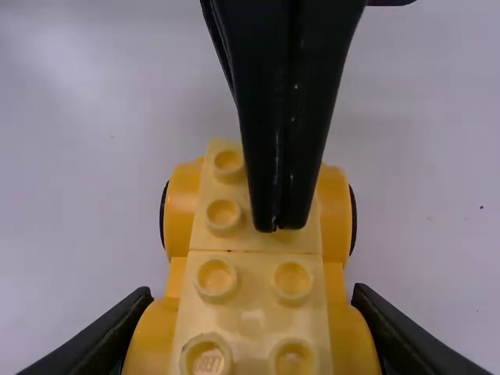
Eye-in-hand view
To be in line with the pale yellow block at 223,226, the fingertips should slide 0.7 cm left.
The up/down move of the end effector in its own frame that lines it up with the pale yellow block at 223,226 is 3.5 cm up.
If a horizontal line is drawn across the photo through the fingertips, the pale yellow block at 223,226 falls above it.
